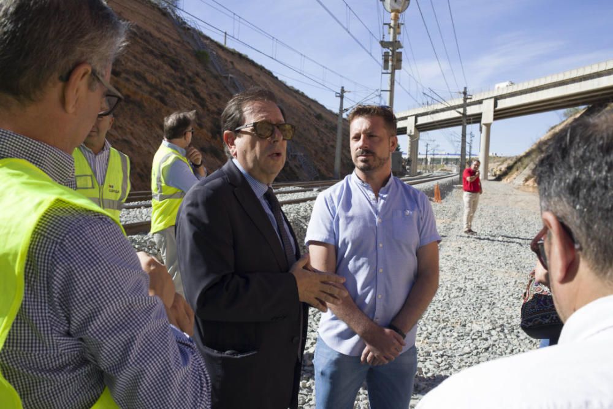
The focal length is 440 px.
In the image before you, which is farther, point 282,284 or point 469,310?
point 469,310

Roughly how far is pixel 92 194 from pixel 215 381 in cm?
244

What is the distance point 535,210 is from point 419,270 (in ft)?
76.9

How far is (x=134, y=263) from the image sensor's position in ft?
3.85

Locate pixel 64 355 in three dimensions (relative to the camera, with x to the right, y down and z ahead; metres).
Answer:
(-0.62, 0.38, 1.12)

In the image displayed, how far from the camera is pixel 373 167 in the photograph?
325 centimetres

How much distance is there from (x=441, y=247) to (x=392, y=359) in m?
9.87

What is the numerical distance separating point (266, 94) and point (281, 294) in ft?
4.45

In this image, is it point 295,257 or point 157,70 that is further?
point 157,70

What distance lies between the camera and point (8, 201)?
1.02 m

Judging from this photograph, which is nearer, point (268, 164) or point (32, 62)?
point (32, 62)

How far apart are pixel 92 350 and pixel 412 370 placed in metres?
2.41

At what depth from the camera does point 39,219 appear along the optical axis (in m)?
1.00

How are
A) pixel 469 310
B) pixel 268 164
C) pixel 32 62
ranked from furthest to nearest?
pixel 469 310 → pixel 268 164 → pixel 32 62

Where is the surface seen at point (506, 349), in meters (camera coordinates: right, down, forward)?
(2.69, 1.96, 5.91)

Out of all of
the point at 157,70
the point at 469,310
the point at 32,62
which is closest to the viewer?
the point at 32,62

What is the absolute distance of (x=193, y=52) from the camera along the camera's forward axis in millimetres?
43844

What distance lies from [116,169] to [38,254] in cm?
347

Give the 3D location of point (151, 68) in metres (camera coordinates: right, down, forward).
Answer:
(-12.26, -10.69, 34.59)

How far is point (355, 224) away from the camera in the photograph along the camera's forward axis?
3076 millimetres

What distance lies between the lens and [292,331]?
2.50 m

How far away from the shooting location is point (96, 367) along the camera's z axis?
47.1 inches

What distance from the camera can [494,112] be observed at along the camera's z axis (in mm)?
62781
